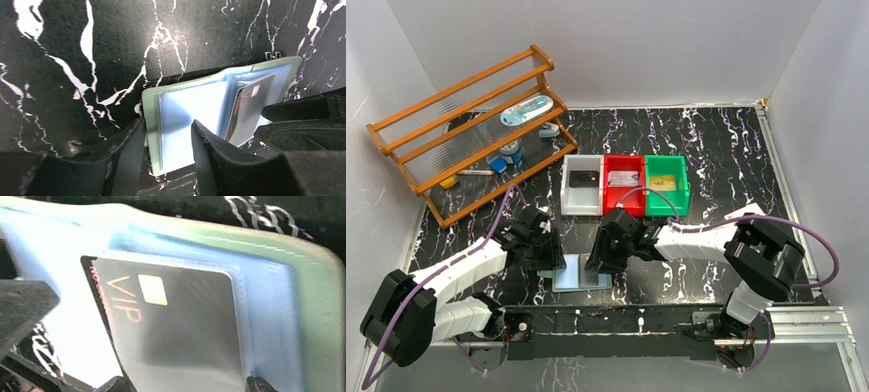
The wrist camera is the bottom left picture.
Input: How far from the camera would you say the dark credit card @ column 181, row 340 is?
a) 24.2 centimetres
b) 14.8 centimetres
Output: b
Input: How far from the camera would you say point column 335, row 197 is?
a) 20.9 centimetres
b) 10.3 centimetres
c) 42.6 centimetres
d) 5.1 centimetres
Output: b
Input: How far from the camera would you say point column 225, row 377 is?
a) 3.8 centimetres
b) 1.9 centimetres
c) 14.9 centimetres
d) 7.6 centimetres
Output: c
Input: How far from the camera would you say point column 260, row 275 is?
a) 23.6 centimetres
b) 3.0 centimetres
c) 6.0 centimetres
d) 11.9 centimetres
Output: d
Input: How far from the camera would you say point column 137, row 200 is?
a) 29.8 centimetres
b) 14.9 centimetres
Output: b
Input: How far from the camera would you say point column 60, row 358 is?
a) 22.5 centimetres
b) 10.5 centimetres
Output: a
